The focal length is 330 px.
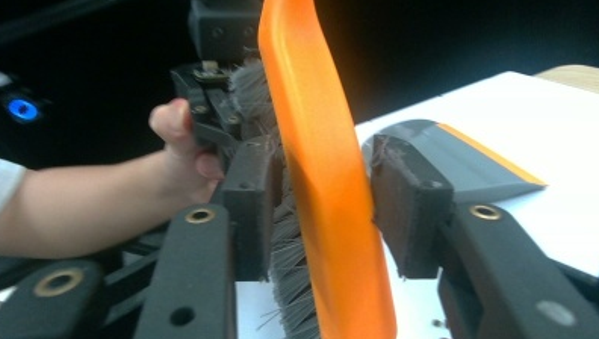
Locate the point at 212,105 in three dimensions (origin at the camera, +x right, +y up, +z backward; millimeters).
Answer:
(-48, 36, -183)

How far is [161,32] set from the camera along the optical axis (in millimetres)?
1070

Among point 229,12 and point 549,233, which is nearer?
point 229,12

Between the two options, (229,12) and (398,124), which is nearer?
(229,12)

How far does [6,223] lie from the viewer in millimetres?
342

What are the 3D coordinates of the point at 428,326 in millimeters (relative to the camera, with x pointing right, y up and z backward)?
(92, -111, -233)

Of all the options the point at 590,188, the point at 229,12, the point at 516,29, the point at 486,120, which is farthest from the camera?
the point at 516,29

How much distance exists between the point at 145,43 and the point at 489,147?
42.81 inches

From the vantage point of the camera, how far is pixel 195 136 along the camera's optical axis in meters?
0.184

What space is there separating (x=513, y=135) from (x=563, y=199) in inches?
4.75

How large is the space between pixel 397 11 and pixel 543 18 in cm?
49.5

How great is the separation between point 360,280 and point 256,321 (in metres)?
0.214

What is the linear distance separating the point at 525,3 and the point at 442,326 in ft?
4.262

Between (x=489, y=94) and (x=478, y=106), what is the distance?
0.042 meters

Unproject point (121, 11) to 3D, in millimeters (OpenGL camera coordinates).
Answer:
(-556, 495, -1015)

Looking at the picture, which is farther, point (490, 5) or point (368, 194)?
point (490, 5)

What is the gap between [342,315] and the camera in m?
0.092

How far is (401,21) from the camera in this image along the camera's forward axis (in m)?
1.144

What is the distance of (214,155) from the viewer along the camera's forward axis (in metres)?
0.221

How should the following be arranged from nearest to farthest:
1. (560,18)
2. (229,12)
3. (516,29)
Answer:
(229,12)
(560,18)
(516,29)

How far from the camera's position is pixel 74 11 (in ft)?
3.253

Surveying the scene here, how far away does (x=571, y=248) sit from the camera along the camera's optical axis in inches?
9.81

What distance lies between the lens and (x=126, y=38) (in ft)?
3.498
